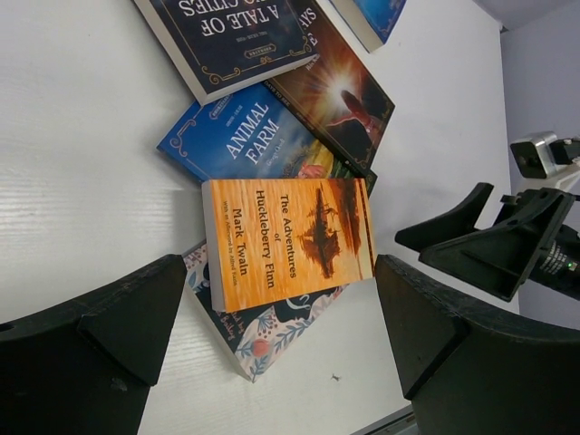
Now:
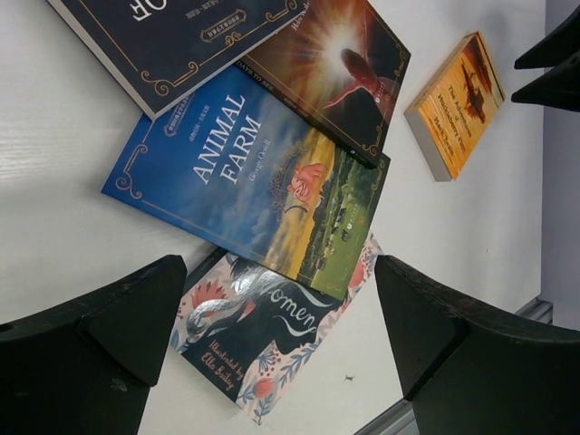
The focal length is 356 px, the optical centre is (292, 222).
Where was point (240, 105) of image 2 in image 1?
[264, 111]
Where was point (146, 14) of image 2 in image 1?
[210, 33]
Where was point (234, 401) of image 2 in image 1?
[233, 351]
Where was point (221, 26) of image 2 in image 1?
[258, 51]
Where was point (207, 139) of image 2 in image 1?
[239, 127]
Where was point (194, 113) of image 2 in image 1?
[231, 108]
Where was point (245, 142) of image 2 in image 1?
[266, 137]
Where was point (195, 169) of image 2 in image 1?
[227, 146]
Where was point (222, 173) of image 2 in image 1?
[247, 154]
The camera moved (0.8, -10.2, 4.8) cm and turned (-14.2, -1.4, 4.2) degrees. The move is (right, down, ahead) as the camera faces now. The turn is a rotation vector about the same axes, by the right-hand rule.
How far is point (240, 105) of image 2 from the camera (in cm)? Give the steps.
In image 1: (264, 111)
Lens distortion: small
Corrected for the turn = (264, 111) rotated by (14.2, 1.4, -4.2) degrees = (257, 7)
Disparity in y = 7 - 105 = -98 px
Pixels from centre = 7 - 222 = -215 px
Depth = (focal length * move down - pixels from centre * move ahead) / disparity = (356 * (-10.2) - (-215) * 4.8) / (-98) = (-3631.2 - (-1032)) / (-98) = -2599.2 / (-98) = 26.5 cm
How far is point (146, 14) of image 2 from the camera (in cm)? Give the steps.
In image 1: (210, 33)
Lens distortion: small
Corrected for the turn = (210, 33) rotated by (14.2, 1.4, -4.2) degrees = (185, -90)
Disparity in y = -90 - 14 = -104 px
Pixels from centre = -90 - 222 = -312 px
Depth = (focal length * move down - pixels from centre * move ahead) / disparity = (356 * (-10.2) - (-312) * 4.8) / (-104) = (-3631.2 - (-1497.6)) / (-104) = -2133.6 / (-104) = 20.5 cm
